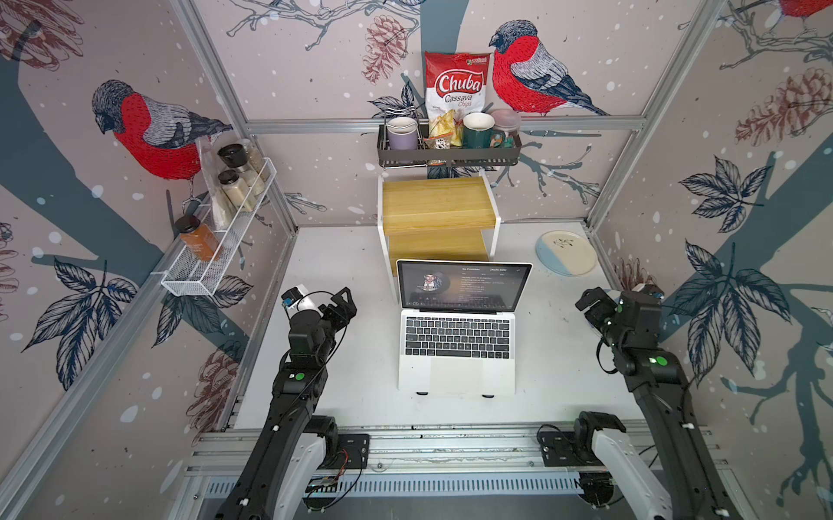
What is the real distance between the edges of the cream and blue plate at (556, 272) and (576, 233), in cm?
19.3
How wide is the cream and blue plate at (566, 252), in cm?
21.4
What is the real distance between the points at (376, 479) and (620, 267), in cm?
100.3
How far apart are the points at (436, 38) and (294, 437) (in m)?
0.939
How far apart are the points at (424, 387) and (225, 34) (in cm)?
102.4
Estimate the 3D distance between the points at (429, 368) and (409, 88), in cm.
78.3
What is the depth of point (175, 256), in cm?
67.2
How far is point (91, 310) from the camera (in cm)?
53.2
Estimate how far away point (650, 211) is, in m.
0.953
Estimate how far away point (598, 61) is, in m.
0.848
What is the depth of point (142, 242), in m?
0.635
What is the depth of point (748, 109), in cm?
66.0
